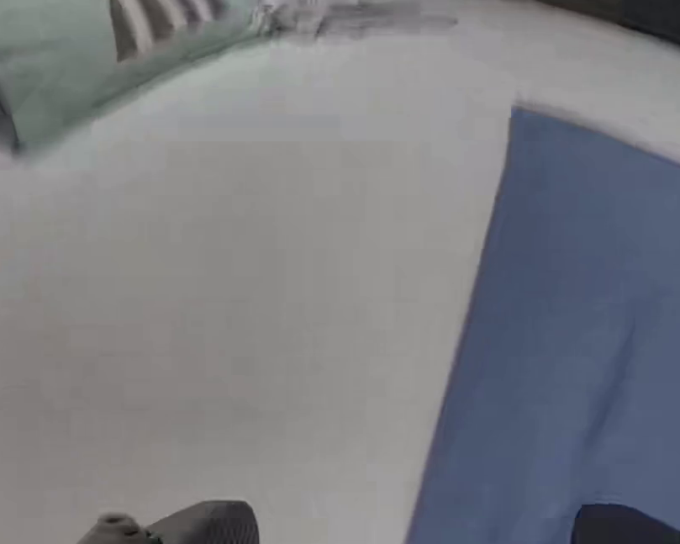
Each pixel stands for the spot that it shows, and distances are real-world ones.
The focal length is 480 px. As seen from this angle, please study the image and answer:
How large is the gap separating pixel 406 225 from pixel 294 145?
13.6 cm

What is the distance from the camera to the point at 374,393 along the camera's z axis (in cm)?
21.0

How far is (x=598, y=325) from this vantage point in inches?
9.46

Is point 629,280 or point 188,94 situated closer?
point 629,280

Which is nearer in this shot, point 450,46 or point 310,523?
point 310,523

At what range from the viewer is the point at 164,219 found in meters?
0.31

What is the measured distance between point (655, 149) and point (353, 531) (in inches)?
19.43

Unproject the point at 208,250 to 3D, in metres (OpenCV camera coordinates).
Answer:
(-0.080, -0.014, 0.285)

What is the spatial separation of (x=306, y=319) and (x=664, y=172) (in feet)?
1.26

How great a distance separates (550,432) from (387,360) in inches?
3.32

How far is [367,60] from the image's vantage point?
1.873 feet

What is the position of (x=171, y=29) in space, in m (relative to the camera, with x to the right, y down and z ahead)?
(-0.196, -0.270, 0.480)

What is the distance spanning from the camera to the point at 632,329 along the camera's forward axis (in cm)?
23.9

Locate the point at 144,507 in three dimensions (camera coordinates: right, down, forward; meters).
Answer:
(-0.081, 0.091, 0.168)

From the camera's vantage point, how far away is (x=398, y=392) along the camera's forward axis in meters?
0.21

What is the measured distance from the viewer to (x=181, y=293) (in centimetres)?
25.7

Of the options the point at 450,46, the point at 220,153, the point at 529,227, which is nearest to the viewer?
the point at 529,227

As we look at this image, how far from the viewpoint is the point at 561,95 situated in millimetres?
532

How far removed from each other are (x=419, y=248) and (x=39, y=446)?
232 millimetres

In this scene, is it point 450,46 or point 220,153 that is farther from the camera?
point 450,46

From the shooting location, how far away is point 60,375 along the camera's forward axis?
21.4cm

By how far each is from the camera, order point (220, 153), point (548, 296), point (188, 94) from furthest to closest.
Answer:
point (188, 94) → point (220, 153) → point (548, 296)

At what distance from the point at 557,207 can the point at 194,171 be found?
0.28m
